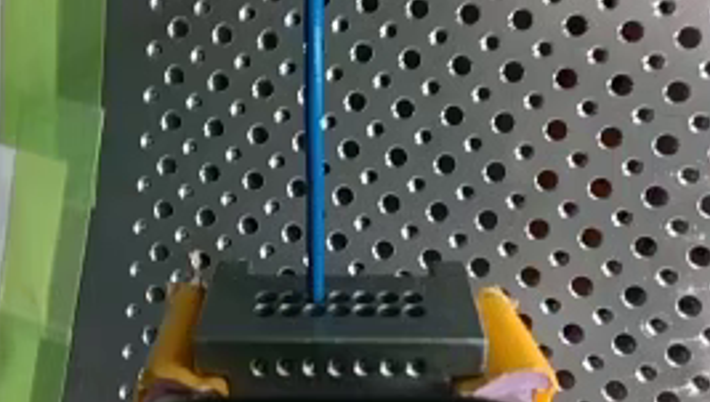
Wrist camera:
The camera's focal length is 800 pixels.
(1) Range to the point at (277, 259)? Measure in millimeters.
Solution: The camera is 347 millimeters from the point at (277, 259).
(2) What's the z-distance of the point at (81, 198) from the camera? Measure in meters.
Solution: Roughly 0.360 meters from the viewpoint.
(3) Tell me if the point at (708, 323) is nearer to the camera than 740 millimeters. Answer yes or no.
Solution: Yes
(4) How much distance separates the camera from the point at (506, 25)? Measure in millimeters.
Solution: 312 millimeters from the camera.
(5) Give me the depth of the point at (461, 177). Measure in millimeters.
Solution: Around 325 millimeters.
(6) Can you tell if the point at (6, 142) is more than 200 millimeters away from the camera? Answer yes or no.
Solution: Yes
